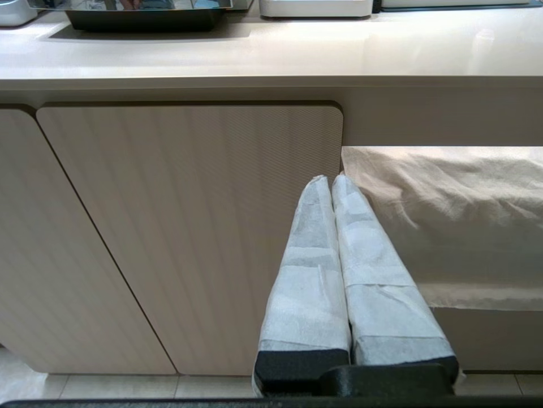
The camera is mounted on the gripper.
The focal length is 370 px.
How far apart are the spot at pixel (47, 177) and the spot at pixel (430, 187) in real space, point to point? 0.706m
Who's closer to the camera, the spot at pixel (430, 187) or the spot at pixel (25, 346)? Should be the spot at pixel (430, 187).
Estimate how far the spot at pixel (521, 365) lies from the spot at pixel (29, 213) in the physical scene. About 1.241m apart.
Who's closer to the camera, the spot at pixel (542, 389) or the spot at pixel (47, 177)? Looks like the spot at pixel (47, 177).
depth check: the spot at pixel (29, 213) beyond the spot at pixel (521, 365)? No
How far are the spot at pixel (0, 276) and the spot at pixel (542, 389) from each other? Around 1.403m.
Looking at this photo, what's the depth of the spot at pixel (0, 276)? 0.808m.
